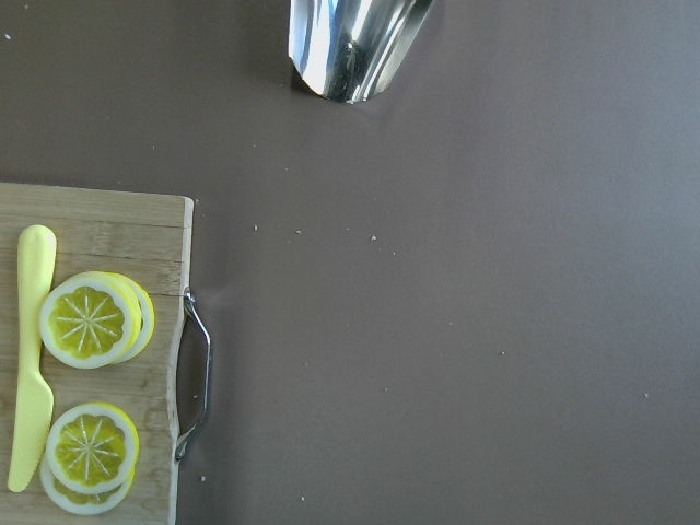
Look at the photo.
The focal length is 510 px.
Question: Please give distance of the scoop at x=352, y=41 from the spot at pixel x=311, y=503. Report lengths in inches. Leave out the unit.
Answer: 12.2

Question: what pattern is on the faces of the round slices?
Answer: Pale lines radiate from the center across a yellow-green middle, like citrus segments.

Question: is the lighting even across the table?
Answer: No, the right side of the table looks brighter than the left.

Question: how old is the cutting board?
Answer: Can't tell from a photo.

